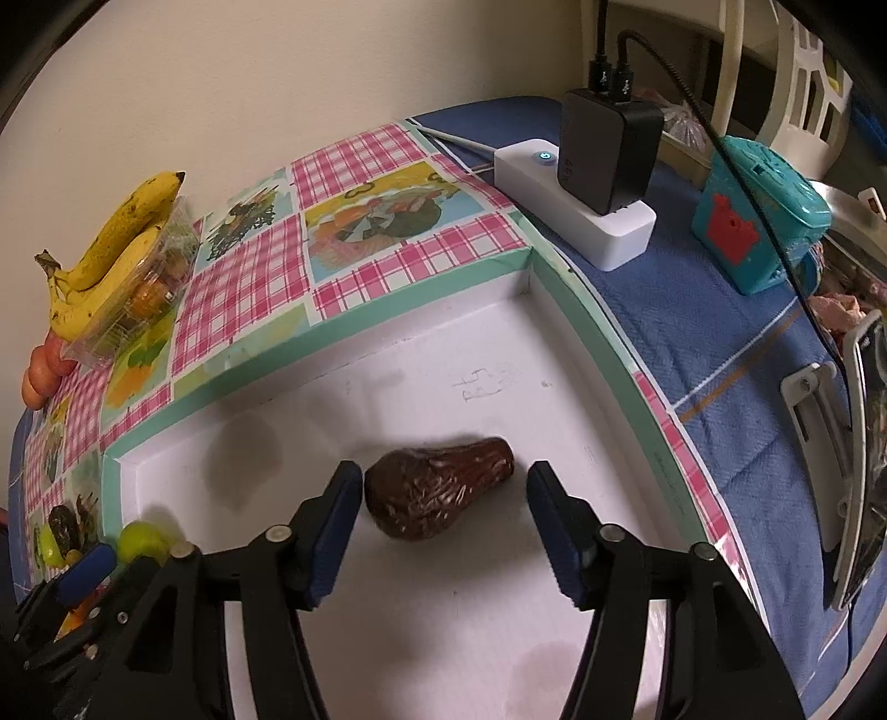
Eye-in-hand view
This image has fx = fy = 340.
Input: If this photo were turned upside down, which would then appear lower in it: the dark brown fruit at (417, 490) or the charger?
Output: the charger
Input: If the charger tows the dark brown fruit at (417, 490) behind it, which way is the pair heading in the image, left or right?
Output: right
Input: Keeping the charger visible while masking the dark brown fruit at (417, 490), from which side of the image should a card slide in: right or left?
Output: left
